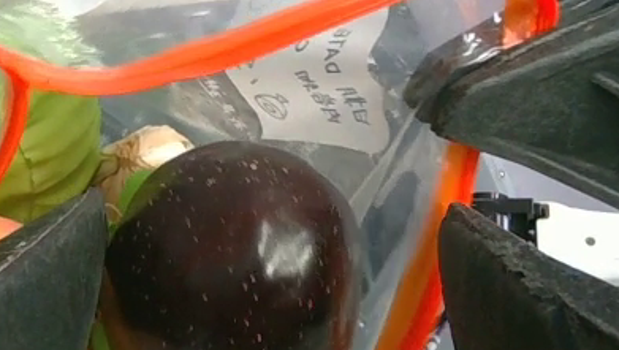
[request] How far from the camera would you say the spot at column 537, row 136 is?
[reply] I'd say 15.1 cm.
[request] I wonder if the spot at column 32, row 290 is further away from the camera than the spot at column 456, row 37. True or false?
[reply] False.
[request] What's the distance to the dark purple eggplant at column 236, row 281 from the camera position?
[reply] Looks like 13.4 cm.
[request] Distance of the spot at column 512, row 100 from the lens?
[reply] Depth: 14.0 cm.
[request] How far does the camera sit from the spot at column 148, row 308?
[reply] It's roughly 13.8 cm from the lens.
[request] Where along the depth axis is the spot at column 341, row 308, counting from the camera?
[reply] About 14.3 cm from the camera.
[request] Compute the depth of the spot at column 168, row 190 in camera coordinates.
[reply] That's 14.4 cm.
